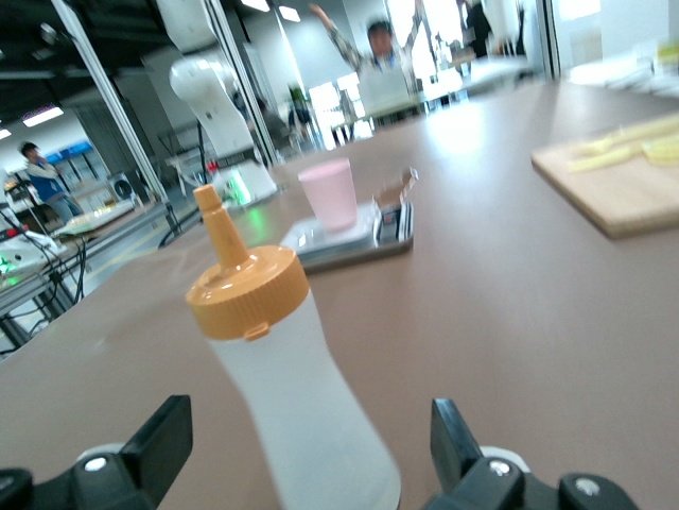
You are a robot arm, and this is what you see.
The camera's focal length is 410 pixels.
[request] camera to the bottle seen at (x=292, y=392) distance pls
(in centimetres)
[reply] It's about 17.9 centimetres away.
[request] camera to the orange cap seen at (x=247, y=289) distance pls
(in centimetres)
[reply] It's about 16.2 centimetres away.
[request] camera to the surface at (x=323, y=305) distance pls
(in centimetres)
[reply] It's about 47.7 centimetres away.
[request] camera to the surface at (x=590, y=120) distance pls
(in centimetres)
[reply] It's about 82.5 centimetres away.
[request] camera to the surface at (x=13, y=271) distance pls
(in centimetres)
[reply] It's about 141.7 centimetres away.
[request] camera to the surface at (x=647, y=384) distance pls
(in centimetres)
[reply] It's about 24.8 centimetres away.
